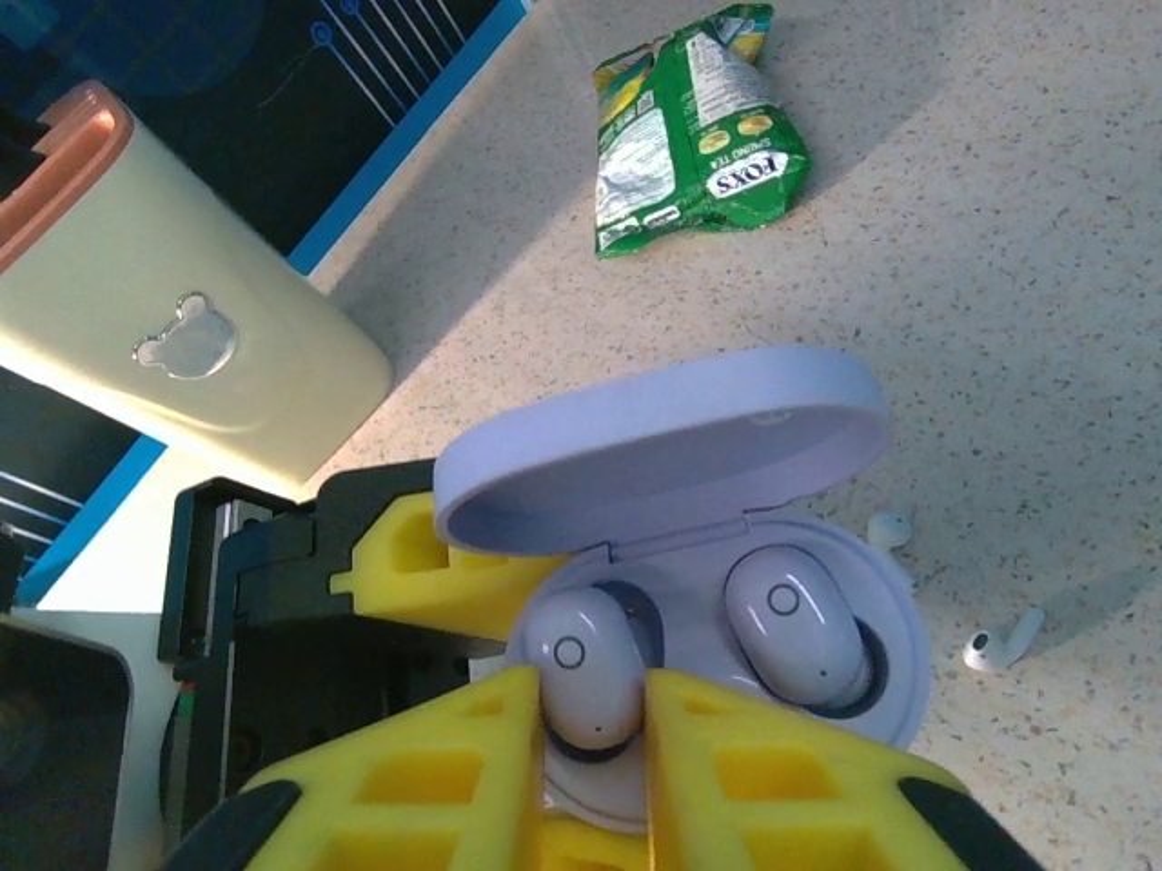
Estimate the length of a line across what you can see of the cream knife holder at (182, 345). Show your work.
Actual span ~ 12.2 cm
Opposite edges: (78, 399), (244, 225)
Span in pixels = sqrt((244 - 78)**2 + (399 - 225)**2) = 240 px
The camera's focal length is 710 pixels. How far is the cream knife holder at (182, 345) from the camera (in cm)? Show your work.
Depth = focal length * actual span / span in pixels = 710 * 12.2 / 240 = 36.1 cm
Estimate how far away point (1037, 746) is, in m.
0.233
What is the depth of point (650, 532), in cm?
10.6
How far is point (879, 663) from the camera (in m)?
0.094
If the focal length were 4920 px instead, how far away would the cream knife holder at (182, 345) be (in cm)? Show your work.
Depth = focal length * actual span / span in pixels = 4920 * 12.2 / 240 = 250.1 cm
